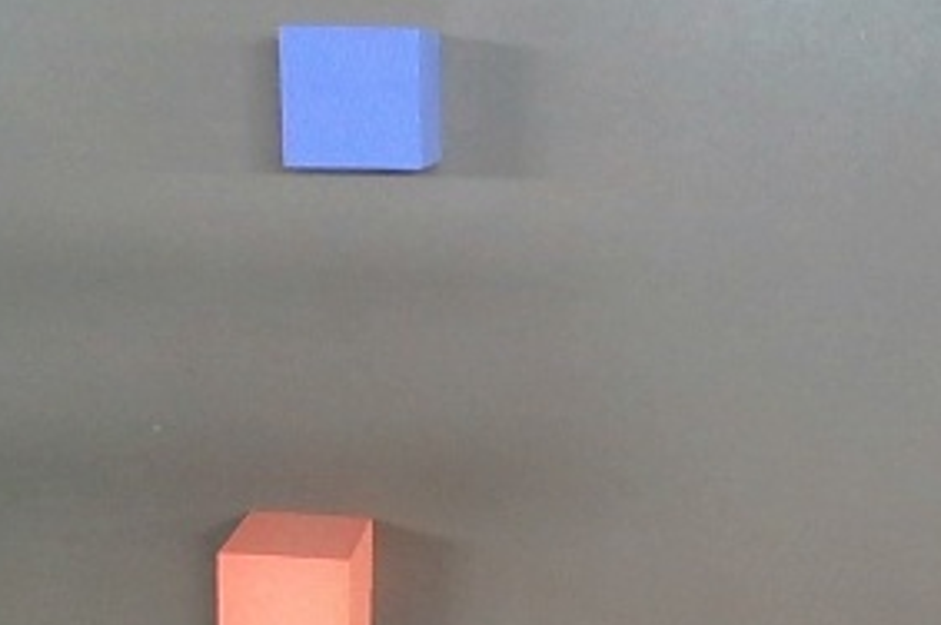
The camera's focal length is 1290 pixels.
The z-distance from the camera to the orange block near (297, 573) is 60.5 centimetres.
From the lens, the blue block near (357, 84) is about 55.0 centimetres away.
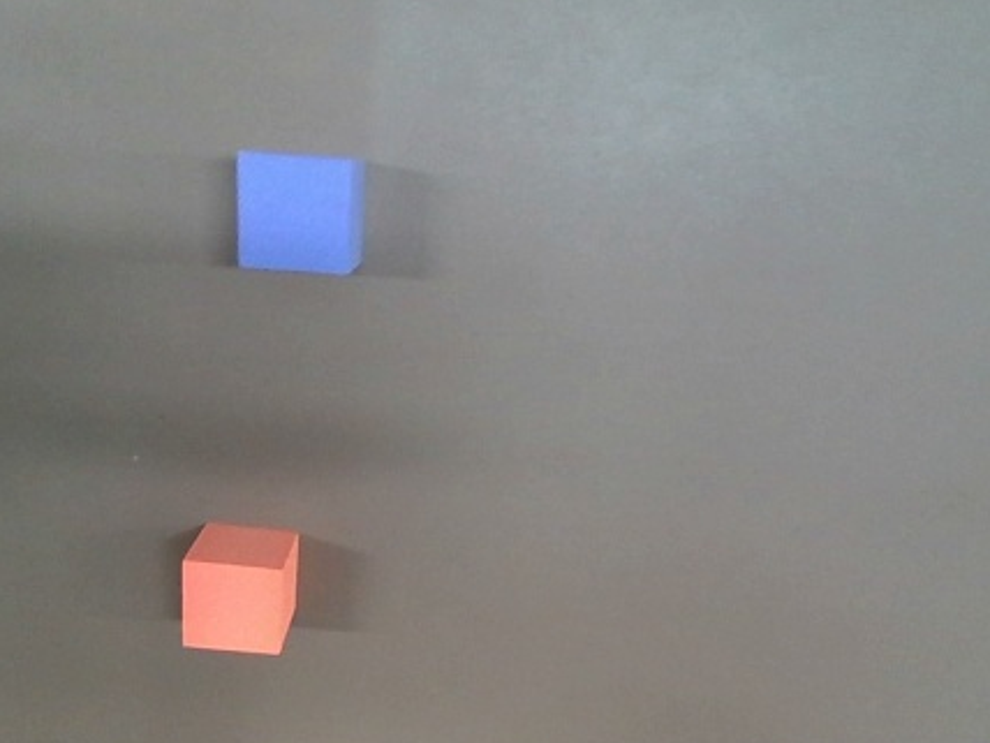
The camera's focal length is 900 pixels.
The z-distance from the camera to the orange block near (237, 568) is 55.3 centimetres.
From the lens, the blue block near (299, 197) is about 47.4 centimetres away.
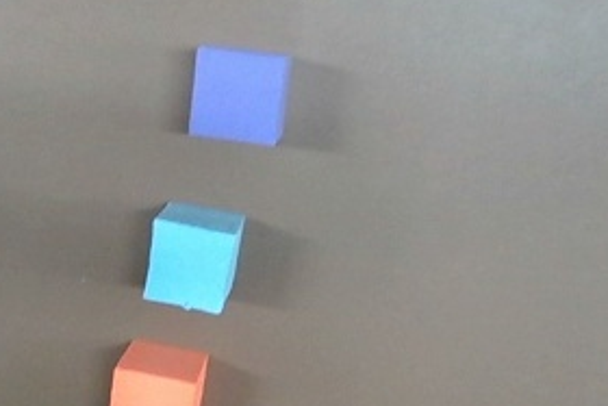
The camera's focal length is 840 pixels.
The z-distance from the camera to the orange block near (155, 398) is 62.8 centimetres.
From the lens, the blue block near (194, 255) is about 59.3 centimetres away.
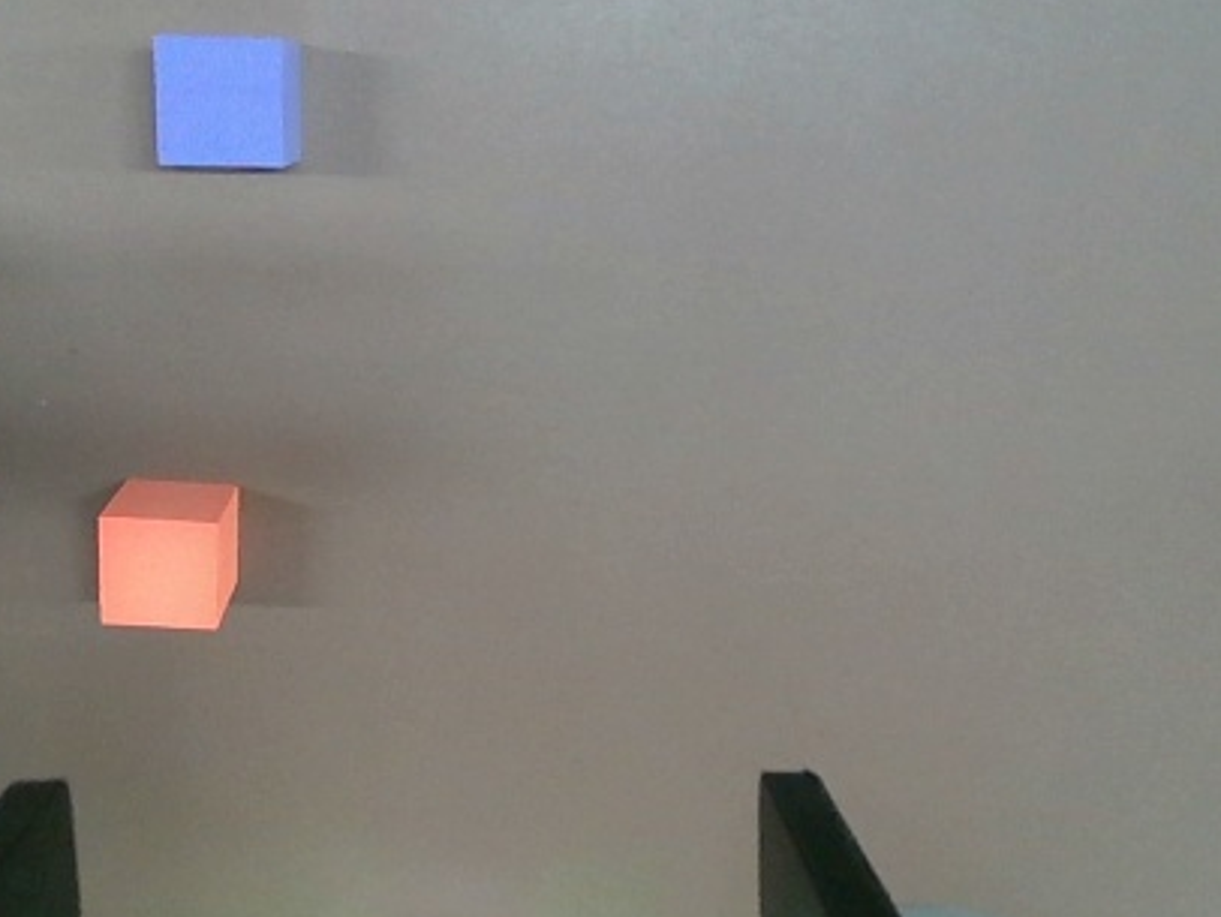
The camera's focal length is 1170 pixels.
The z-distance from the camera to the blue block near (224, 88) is 54.5 centimetres.
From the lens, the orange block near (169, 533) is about 60.3 centimetres away.
